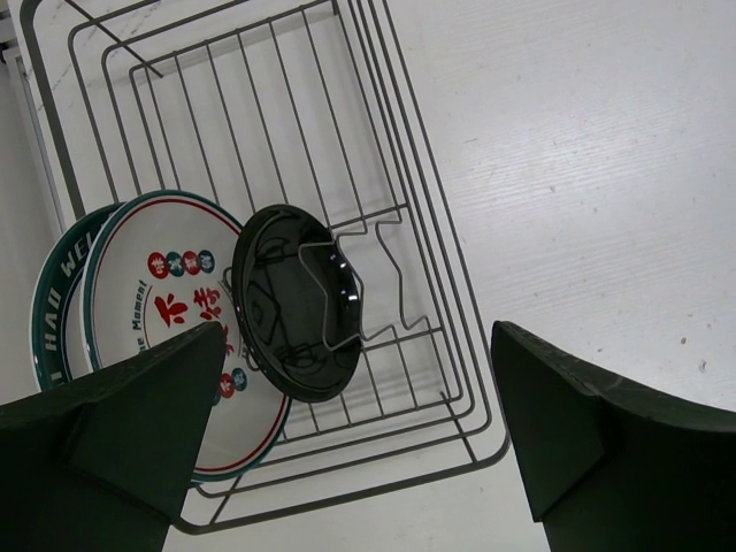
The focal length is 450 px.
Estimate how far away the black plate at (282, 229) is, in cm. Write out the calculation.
Real span ≈ 14.3 cm
Opposite edges: (275, 206), (319, 400)
Span in pixels = √((319 − 275)² + (400 − 206)²) = 199 px
Depth = focal length × real span / span in pixels = 450 × 14.3 / 199 = 32.3 cm
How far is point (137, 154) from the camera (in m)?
0.421
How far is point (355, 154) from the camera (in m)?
0.405
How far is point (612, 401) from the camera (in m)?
0.079
